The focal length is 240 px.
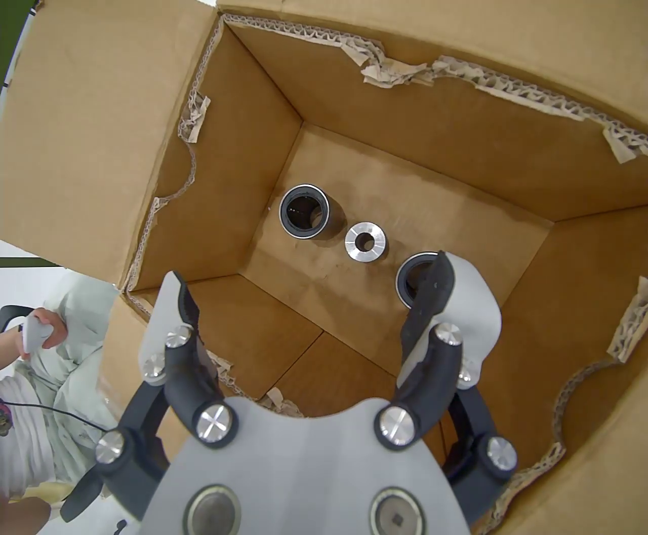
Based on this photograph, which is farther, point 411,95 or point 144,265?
point 144,265

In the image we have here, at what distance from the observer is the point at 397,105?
16.1cm

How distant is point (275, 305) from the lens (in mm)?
299

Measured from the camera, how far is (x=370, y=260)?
22.6cm

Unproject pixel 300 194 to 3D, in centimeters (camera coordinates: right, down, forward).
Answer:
(-1.4, -5.9, 22.8)

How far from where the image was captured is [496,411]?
159 mm

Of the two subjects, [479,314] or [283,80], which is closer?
[479,314]

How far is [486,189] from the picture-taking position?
0.729ft

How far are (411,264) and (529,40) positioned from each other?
0.144 meters

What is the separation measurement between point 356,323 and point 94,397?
640 millimetres

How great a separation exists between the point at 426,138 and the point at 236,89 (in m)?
0.159

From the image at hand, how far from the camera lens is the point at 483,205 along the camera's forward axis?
0.232 metres

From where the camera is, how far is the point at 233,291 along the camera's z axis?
28.5 centimetres

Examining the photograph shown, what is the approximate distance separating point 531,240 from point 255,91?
0.292m

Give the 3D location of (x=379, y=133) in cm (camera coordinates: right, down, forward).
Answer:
(6.1, -11.7, 22.3)

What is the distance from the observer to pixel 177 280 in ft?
0.345

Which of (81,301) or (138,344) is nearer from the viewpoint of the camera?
(138,344)
